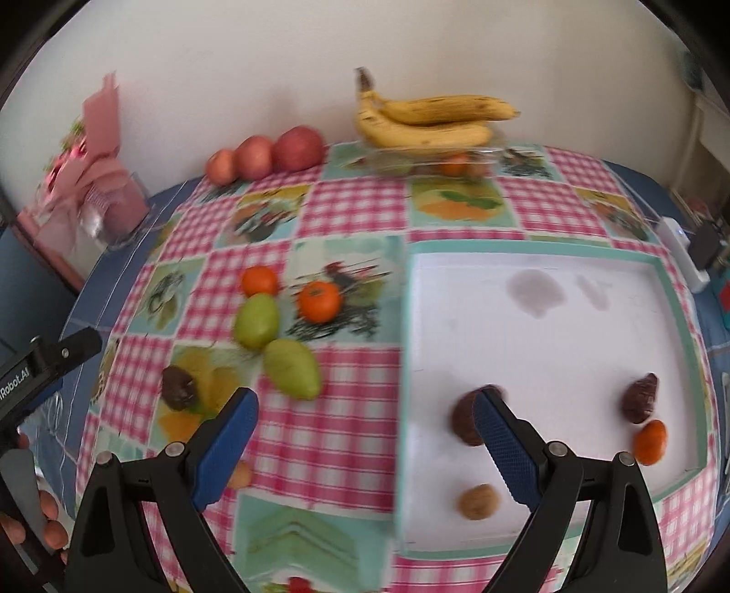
Give the depth of the surface at 146,347 relative to the camera. Measure in cm. A rough figure will do. Spell it out.
twenty-six centimetres
Give the depth of the surface at 161,200 relative to the camera. Measure in cm. A rough figure will do. Spell it out.
forty-eight centimetres
Give the depth of the surface at 211,431 relative to the camera. Measure in cm. A rough figure will do. Spell it out.
eight centimetres
Give the depth of the surface at 233,373 relative to the camera. Measure in cm. A rough figure will do. Spell it out.
twenty-three centimetres
Give the depth of the surface at 520,361 relative to the camera. Measure in cm. A rough figure will do. Spell it out.
nineteen centimetres
Give the depth of the surface at 397,231 relative to the camera. Measure in cm. A rough figure will do. Spell it out.
twenty-seven centimetres
